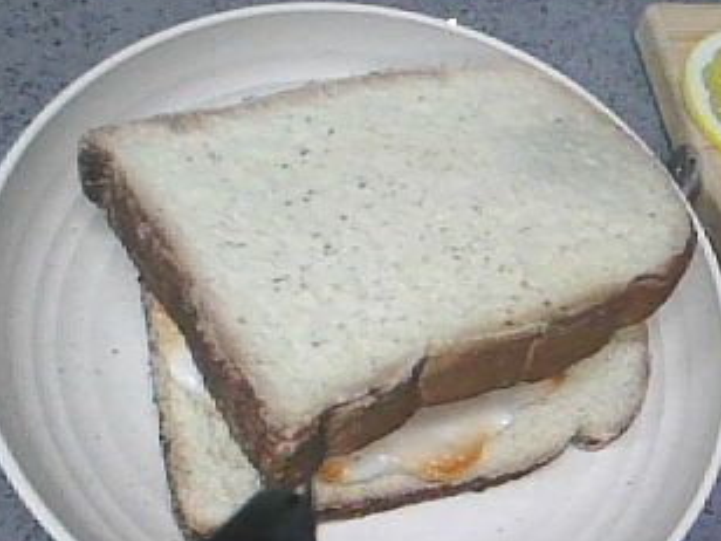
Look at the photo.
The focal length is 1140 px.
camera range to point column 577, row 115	32.9 centimeters
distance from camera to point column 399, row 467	28.3 centimeters
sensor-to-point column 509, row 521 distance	30.0 centimeters
